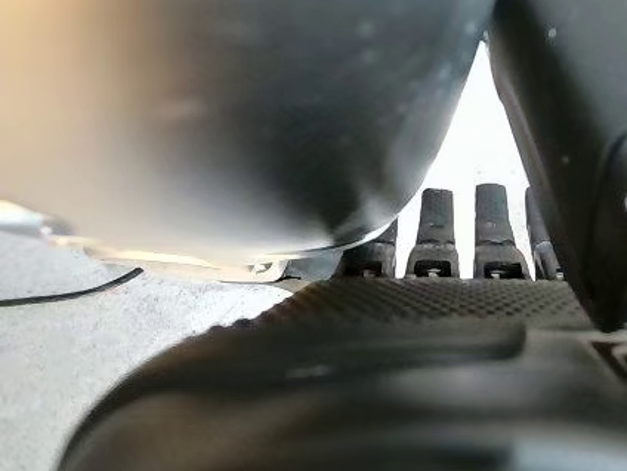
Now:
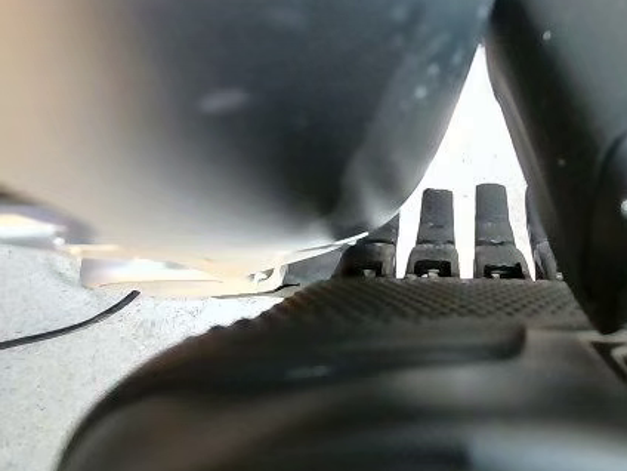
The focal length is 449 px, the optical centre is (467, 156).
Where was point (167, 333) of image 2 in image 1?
[169, 311]
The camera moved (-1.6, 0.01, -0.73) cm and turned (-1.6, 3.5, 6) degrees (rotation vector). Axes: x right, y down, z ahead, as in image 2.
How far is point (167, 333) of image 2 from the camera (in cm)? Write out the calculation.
Same point in image 1: (169, 311)
Lens distortion: small
Without the rotation = (169, 311) rotated by (1.6, -3.5, -6) degrees = (149, 336)
Shift in x = 149 − 167 = -18 px
Pixels from centre = 149 − 467 = -318 px
Depth = (focal length × move right − pixels from centre × move ahead) ÷ shift = (449 × (-1.6) − (-318) × (-0.73)) ÷ (-18) = (-718.4 − 232.14) ÷ (-18) = -950.54 ÷ (-18) = 52.8 cm
